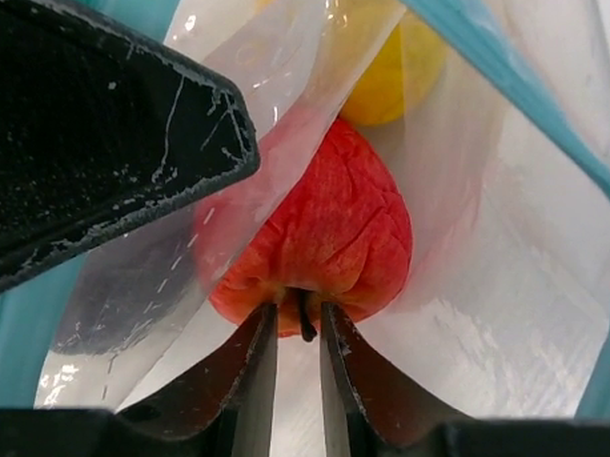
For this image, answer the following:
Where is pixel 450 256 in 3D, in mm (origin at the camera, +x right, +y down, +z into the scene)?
(51, 10, 181)

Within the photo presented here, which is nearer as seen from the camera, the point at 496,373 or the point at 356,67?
the point at 356,67

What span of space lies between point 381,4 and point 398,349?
11.2cm

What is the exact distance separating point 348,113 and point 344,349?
9.1 cm

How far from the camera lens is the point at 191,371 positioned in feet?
0.31

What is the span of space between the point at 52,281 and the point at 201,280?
5.3 centimetres

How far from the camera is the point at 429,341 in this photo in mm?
180

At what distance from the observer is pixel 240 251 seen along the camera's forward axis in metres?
0.13

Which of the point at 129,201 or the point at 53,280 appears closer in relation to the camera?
the point at 129,201

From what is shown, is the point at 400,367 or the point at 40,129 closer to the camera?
the point at 40,129

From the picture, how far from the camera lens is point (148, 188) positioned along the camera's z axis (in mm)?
64

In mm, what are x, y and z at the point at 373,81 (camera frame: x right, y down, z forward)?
(21, -45, 163)

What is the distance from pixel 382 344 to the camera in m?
0.18

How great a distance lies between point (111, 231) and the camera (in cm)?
6.2

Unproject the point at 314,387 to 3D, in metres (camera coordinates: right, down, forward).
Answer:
(0.004, 0.058, 0.190)

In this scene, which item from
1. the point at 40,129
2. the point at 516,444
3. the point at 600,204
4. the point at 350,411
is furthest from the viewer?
the point at 600,204

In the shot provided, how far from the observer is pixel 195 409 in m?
0.08

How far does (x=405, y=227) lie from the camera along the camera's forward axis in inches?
5.98

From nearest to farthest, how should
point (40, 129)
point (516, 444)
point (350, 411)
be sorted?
point (516, 444) → point (40, 129) → point (350, 411)

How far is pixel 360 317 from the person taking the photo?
156mm

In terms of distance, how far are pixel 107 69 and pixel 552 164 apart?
0.16 meters

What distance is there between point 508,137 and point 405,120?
3.6 centimetres
